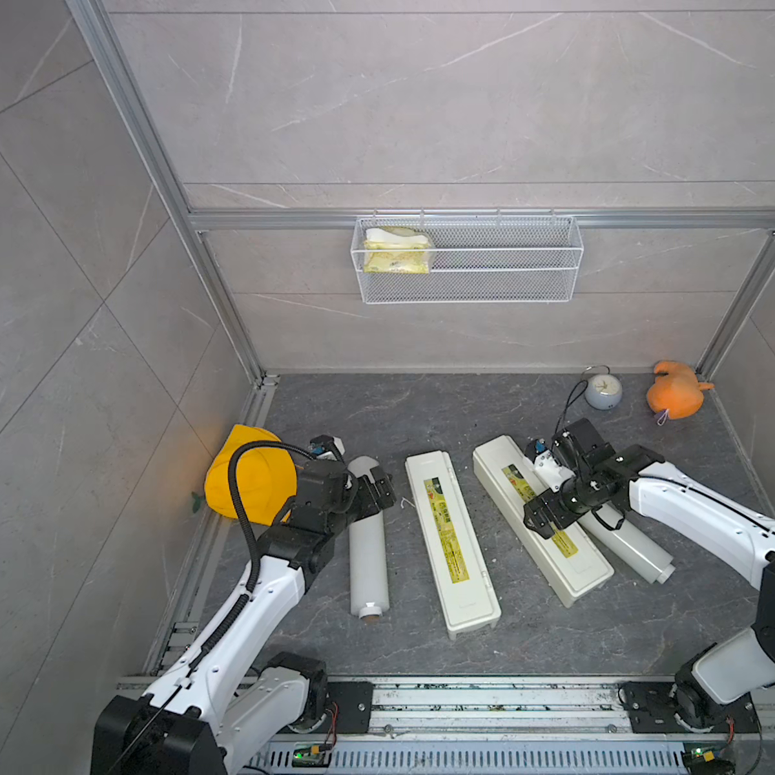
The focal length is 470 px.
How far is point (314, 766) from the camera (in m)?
0.73
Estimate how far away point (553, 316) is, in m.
1.14
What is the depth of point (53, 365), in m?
0.65
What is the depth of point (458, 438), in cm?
109.5
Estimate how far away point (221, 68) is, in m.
0.76
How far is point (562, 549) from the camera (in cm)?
83.2
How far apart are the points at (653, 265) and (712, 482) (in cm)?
49.2
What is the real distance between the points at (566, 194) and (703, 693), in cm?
85.6
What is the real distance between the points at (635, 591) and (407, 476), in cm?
48.2
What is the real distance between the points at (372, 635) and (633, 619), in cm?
46.6
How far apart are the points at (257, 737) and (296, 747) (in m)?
0.24
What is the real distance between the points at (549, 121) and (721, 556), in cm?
72.8
